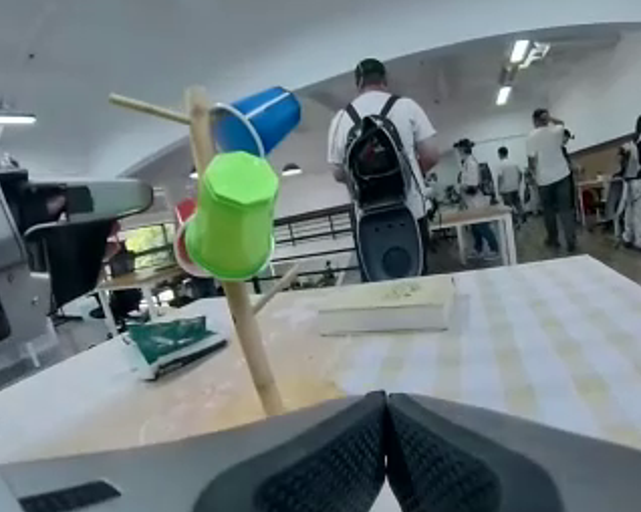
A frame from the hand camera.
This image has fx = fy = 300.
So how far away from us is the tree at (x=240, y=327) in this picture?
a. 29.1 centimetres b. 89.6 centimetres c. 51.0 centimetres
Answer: a
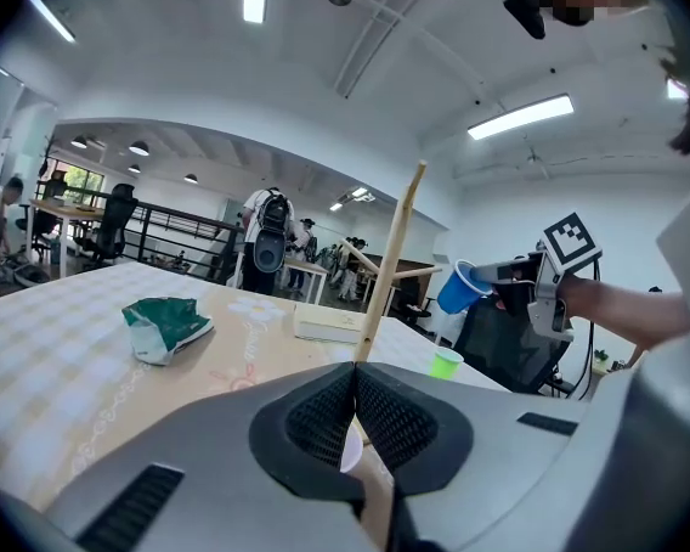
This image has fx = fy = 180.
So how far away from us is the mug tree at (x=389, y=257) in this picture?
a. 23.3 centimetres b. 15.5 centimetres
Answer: a
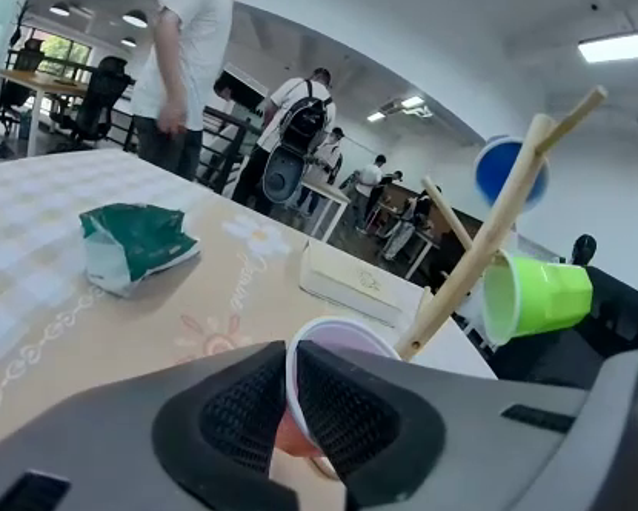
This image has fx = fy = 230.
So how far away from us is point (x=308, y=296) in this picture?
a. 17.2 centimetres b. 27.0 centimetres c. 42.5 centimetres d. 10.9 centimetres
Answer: c
